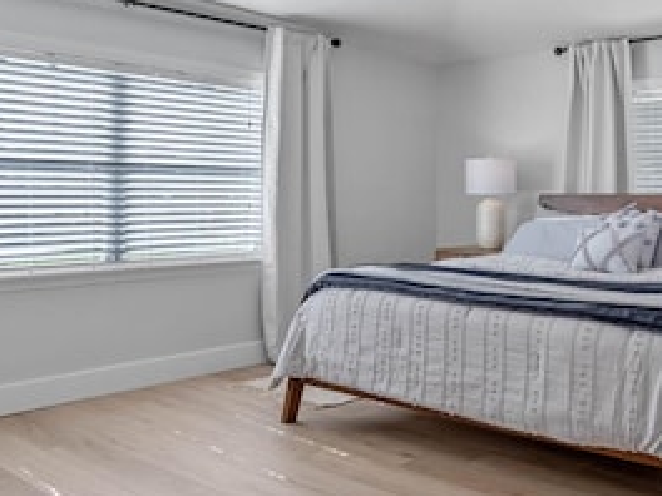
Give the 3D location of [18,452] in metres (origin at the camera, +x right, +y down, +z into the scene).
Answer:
(-1.27, 0.85, 3.53)

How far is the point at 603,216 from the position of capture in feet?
14.9

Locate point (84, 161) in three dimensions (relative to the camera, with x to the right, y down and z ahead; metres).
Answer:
(-1.32, -0.49, 4.47)

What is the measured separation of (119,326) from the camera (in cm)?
459

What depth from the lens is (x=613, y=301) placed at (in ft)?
9.00

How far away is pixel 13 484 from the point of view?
3.14m

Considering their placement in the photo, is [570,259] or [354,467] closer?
[354,467]

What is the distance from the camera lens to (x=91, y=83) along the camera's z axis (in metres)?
4.46

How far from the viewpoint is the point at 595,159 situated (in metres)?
5.00

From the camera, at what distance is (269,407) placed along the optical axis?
4.06 m

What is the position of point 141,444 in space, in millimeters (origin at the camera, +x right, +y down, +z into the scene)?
(-791, 850, 3566)

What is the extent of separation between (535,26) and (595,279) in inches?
88.3

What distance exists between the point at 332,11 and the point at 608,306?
2.97 m

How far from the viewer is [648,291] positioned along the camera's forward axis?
9.55 ft

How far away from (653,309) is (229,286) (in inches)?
121

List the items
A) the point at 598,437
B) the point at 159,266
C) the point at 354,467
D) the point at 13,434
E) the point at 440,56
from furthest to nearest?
the point at 440,56 > the point at 159,266 > the point at 13,434 > the point at 354,467 > the point at 598,437

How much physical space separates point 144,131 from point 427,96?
241 centimetres

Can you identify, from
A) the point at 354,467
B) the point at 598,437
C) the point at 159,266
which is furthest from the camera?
the point at 159,266

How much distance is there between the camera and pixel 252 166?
519 cm

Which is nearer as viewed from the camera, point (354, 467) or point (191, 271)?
point (354, 467)

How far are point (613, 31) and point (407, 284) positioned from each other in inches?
105

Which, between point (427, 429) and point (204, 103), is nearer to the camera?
point (427, 429)

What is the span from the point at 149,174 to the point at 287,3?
52.2 inches
